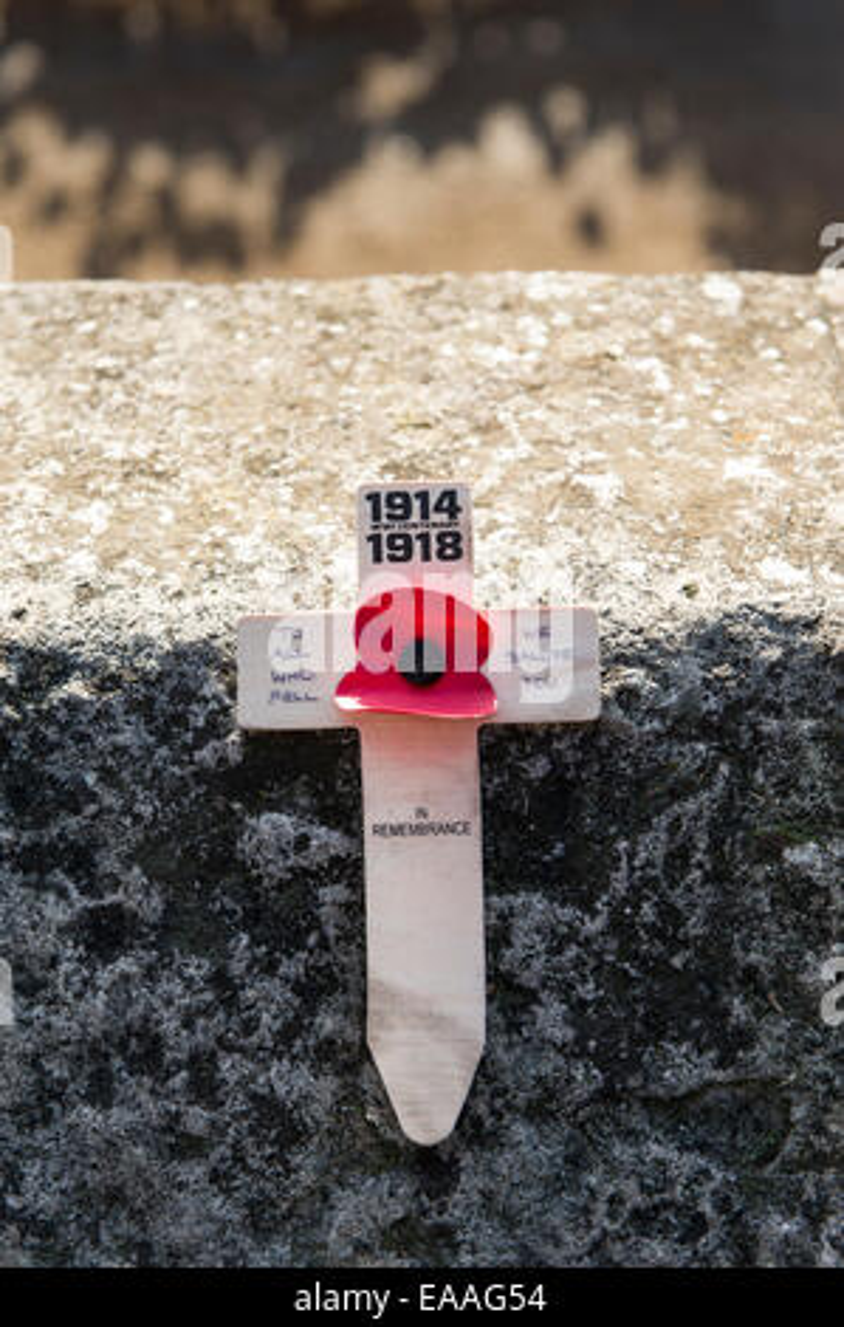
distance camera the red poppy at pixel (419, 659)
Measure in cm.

57.1

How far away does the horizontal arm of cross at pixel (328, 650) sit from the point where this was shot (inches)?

22.7

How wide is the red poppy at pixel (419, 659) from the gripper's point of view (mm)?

30

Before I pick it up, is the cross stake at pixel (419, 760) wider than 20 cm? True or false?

false

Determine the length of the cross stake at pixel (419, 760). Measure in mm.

156

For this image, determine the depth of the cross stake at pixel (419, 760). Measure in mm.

571

